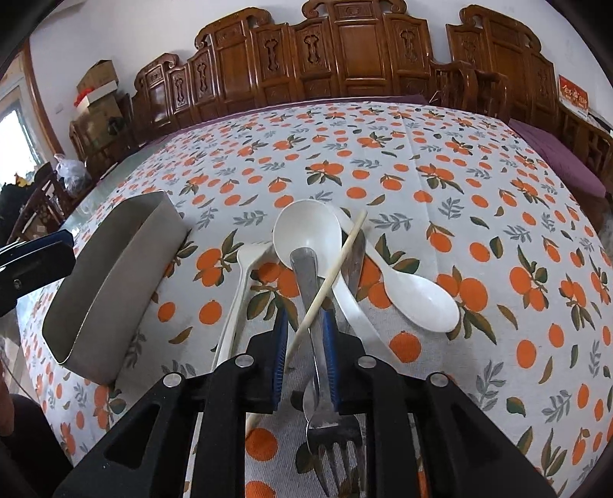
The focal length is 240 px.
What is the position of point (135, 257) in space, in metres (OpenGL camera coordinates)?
(-0.153, 0.001, -0.172)

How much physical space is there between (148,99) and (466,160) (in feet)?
6.723

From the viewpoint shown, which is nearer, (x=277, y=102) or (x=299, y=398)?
(x=299, y=398)

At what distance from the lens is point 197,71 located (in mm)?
1026

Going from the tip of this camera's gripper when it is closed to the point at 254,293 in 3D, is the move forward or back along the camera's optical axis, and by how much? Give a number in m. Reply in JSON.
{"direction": "forward", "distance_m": 0.047}

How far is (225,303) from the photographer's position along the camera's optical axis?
175 mm

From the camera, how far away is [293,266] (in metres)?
0.178

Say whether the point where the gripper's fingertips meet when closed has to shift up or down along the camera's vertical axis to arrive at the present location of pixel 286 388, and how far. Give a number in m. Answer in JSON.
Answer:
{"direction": "down", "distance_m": 0.041}

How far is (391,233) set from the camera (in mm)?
190

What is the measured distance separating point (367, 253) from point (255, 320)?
0.097 m

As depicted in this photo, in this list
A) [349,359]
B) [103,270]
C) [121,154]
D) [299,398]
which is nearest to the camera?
[349,359]

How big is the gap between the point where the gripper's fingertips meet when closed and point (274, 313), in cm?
4.0

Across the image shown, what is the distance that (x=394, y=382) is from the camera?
0.219ft

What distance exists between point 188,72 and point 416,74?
1.365 m

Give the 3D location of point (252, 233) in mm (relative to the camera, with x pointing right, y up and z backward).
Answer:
(-51, 24, -222)

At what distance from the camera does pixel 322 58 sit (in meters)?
0.864

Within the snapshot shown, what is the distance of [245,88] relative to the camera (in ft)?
3.470

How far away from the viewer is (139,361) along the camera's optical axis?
0.492 ft

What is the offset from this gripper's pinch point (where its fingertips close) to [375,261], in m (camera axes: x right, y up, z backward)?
(0.051, 0.034, -0.041)

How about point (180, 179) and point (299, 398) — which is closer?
point (299, 398)

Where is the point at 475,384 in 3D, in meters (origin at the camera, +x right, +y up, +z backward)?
(0.103, -0.077, -0.100)

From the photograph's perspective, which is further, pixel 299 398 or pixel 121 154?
pixel 121 154

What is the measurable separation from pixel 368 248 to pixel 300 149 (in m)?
0.223

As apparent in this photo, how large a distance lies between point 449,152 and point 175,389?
38.0 centimetres

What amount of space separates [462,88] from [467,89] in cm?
7.5

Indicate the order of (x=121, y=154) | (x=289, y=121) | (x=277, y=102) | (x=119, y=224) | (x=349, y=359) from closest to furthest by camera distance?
(x=349, y=359) → (x=119, y=224) → (x=289, y=121) → (x=277, y=102) → (x=121, y=154)

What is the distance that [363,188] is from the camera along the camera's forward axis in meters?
0.238
